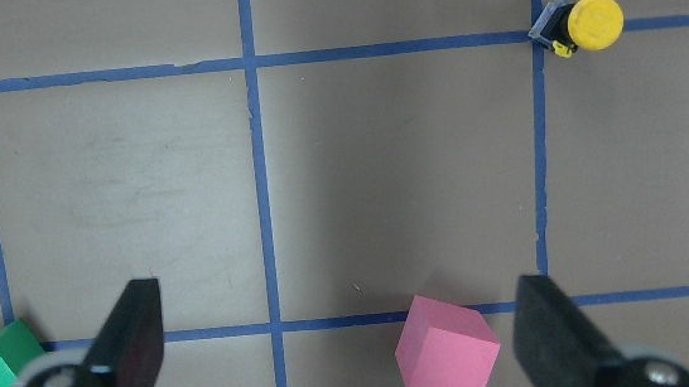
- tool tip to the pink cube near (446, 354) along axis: 27.7 centimetres
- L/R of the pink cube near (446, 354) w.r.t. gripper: right
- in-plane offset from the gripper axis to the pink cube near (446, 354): right: 10.1 centimetres and down: 18.8 centimetres
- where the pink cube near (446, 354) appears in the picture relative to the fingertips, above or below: below
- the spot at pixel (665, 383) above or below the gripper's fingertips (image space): below
